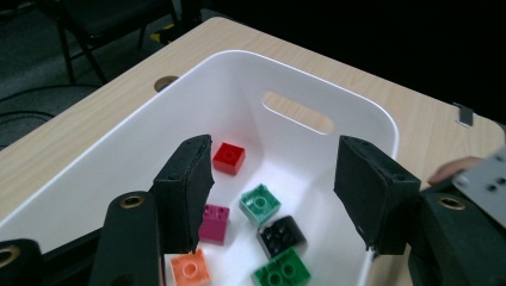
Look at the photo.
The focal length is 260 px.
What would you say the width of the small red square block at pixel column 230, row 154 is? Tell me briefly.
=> About 0.03 m, judging by the image.
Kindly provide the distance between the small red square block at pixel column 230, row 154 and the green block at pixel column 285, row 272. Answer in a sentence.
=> I get 0.15 m.
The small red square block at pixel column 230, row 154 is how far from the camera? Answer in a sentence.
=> I'd say 0.33 m.
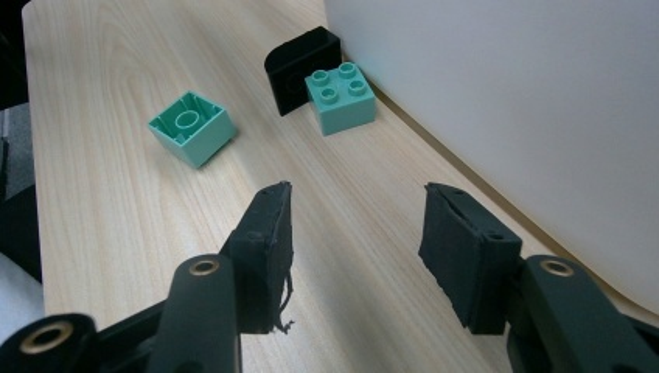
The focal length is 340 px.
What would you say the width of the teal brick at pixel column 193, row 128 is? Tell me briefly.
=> About 0.03 m, judging by the image.
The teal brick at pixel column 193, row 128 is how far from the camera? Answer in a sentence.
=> I'd say 0.18 m.
